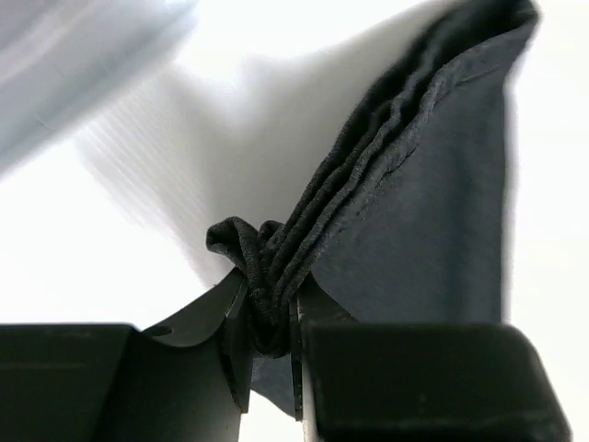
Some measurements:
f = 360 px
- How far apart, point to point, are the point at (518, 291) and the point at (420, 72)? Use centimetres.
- 19.8 cm
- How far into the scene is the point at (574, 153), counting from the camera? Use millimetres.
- 225 mm
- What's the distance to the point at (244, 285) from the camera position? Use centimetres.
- 11.0 cm
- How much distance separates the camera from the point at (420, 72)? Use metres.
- 0.189 m
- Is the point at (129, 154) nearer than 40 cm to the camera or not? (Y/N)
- Y
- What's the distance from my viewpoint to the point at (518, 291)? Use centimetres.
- 28.2 cm
